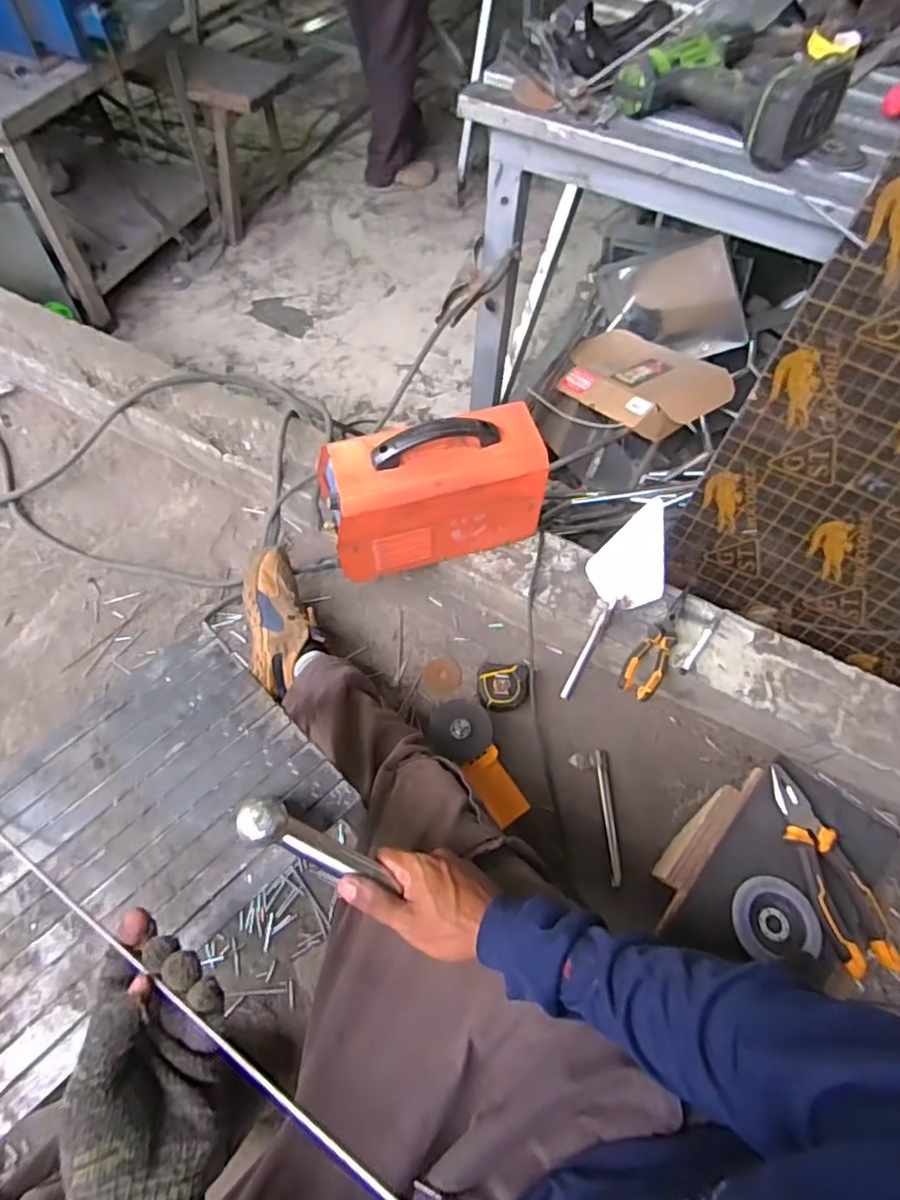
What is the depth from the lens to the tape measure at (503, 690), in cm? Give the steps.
Edge pixels: (476, 687), (530, 687)
Real size across the view ≈ 8.8 cm
Size in pixels = 530 - 476 = 54 px
Focal length ≈ 610 px
Depth = focal length * real size / size in pixels = 610 * 8.8 / 54 = 99.4 cm
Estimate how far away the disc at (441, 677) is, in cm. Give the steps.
Edge pixels: (420, 678), (462, 678)
Real size across the view ≈ 7.1 cm
Size in pixels = 462 - 420 = 42 px
Depth = focal length * real size / size in pixels = 610 * 7.1 / 42 = 103.1 cm
